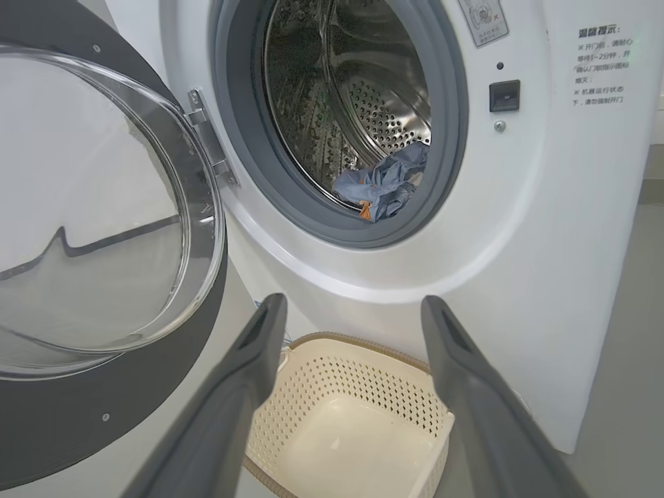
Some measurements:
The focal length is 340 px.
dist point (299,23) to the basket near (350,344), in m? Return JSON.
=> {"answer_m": 0.513}
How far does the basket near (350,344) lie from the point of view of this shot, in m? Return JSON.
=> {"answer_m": 0.518}
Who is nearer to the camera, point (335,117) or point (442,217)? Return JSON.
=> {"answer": "point (442,217)"}
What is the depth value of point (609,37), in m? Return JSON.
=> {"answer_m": 0.185}
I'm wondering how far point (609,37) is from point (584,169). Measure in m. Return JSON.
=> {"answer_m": 0.084}
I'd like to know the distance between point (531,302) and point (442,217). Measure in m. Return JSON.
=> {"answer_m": 0.117}
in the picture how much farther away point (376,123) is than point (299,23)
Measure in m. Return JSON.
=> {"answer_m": 0.133}
